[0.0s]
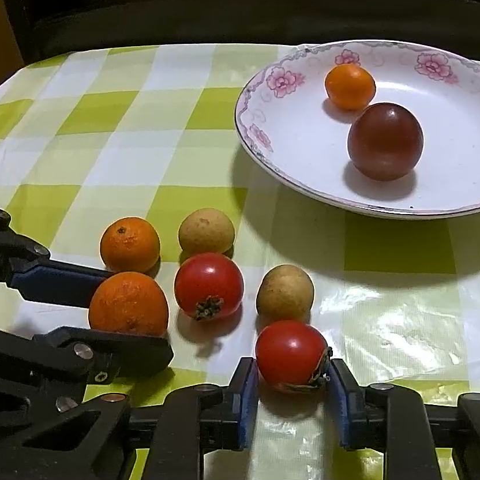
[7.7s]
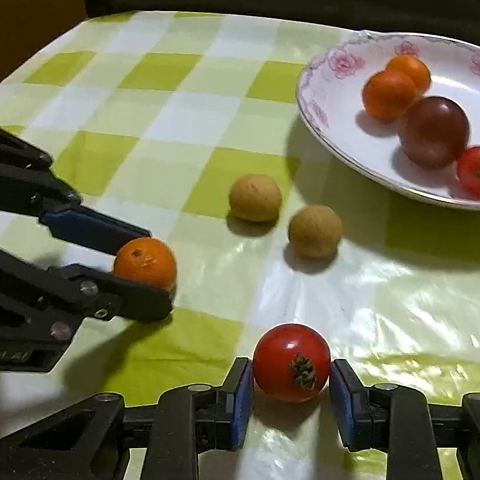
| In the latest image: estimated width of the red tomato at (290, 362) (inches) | 1.0 |
